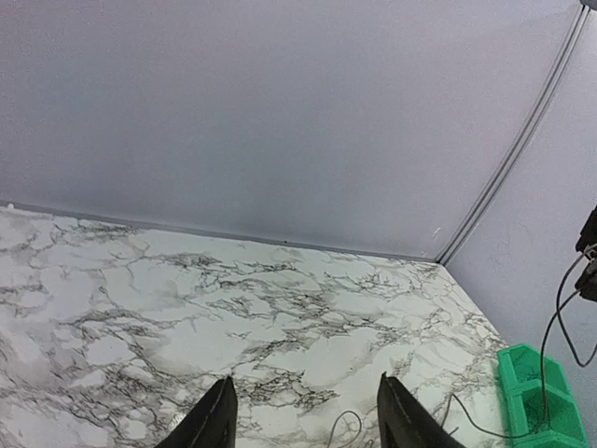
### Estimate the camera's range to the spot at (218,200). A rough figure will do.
0.55 meters.

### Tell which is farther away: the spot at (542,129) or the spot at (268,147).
The spot at (542,129).

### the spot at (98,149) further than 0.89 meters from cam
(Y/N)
N.

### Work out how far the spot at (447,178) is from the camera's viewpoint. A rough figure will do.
0.72 meters.

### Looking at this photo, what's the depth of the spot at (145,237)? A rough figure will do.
0.47 meters.

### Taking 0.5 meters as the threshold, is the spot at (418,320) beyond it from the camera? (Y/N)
Y.

